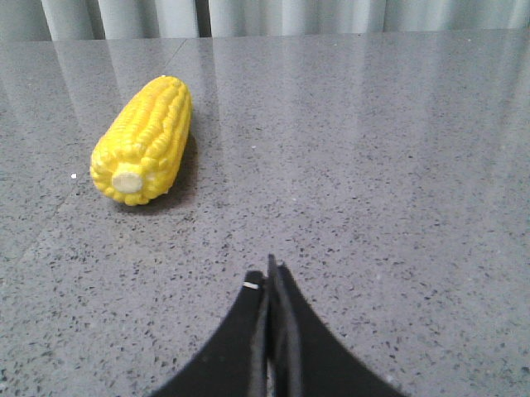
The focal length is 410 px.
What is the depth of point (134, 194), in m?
0.239
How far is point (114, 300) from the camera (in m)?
0.193
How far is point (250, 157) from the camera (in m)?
0.308
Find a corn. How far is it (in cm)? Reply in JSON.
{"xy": [145, 139], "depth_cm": 23.4}
